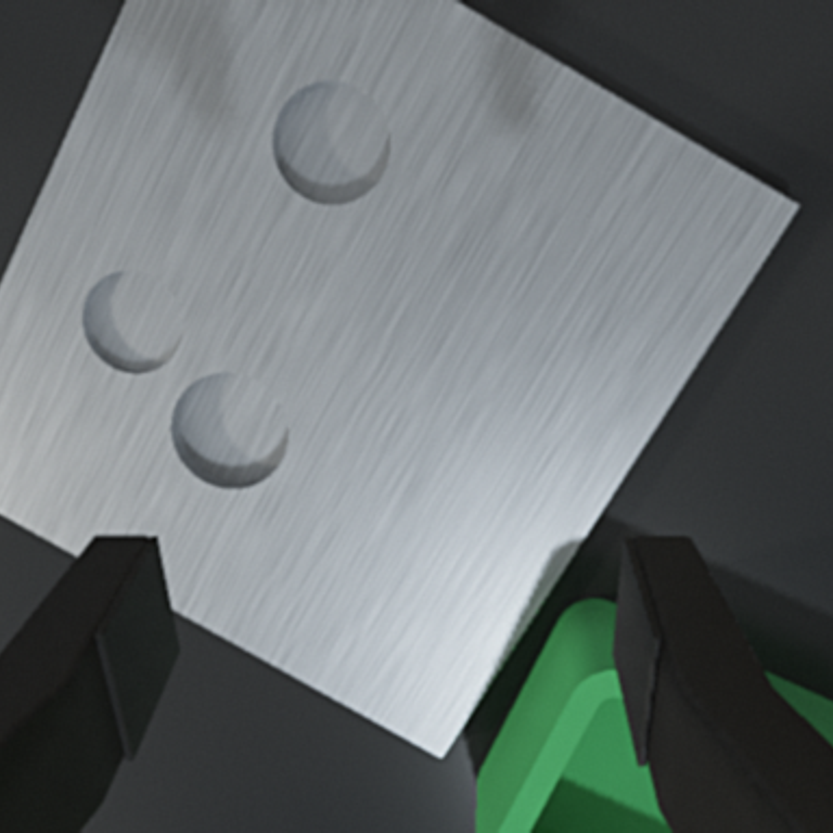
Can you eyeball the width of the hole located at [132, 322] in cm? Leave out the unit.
2.9
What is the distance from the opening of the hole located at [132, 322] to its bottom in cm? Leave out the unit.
0.4
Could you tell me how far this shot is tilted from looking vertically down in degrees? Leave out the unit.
12
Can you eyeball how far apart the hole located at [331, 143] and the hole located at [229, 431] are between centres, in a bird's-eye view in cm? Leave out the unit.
8.5
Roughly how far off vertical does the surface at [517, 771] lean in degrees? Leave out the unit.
1
